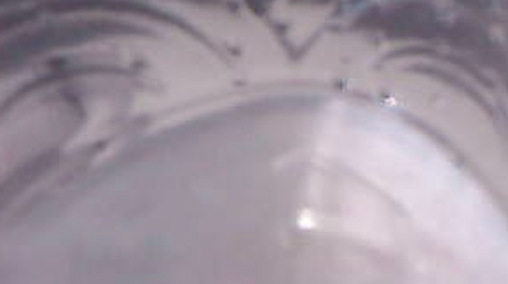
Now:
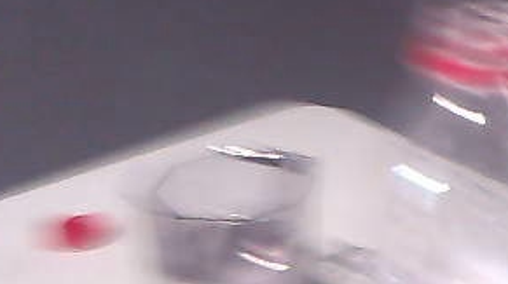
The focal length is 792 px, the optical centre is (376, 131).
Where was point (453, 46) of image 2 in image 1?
moved
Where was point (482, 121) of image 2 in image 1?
moved
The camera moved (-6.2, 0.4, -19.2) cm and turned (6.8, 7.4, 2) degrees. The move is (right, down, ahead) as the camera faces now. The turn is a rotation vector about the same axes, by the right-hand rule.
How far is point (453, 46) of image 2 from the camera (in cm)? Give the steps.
In image 1: it moved, so can't triangulate
Depth by eye ~ 21.6 cm
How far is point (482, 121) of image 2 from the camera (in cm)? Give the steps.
In image 1: it moved, so can't triangulate
Depth by eye ~ 23.2 cm
